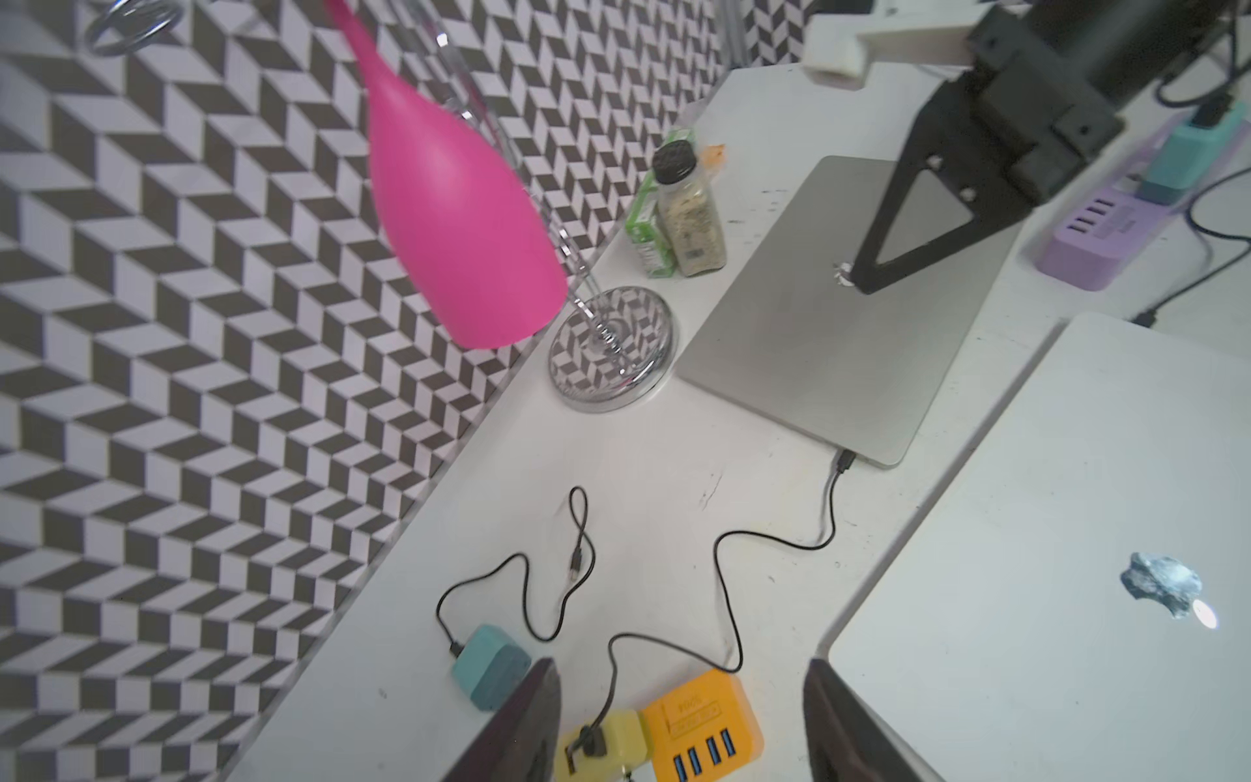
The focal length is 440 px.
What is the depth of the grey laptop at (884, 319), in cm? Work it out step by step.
Actual size: about 19.2 cm
Edges: (754, 253), (955, 355)
Size in the image = sqrt((955 - 754)^2 + (355 - 253)^2) = 225 px
Distance from the camera = focal length * actual size / size in the image = 440 * 19.2 / 225 = 37.5 cm
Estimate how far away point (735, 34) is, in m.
0.675
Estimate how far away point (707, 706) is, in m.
0.270
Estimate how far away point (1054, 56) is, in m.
0.153
